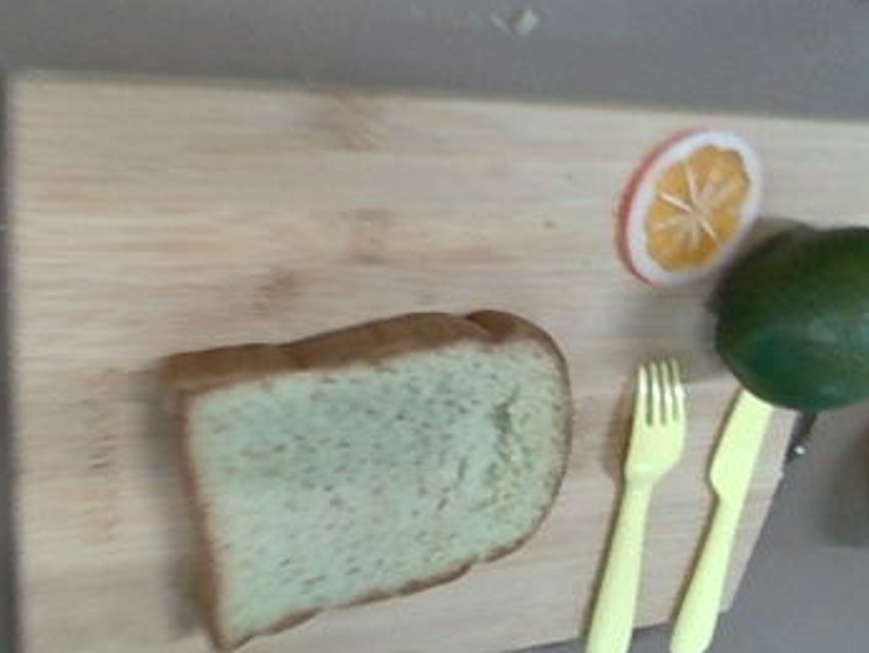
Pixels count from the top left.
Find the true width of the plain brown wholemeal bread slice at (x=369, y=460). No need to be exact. 14 cm
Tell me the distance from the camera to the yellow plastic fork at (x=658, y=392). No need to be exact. 38 cm
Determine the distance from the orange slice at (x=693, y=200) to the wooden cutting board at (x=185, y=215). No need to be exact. 18 cm
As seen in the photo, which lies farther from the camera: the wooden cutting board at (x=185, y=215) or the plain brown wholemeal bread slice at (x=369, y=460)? the plain brown wholemeal bread slice
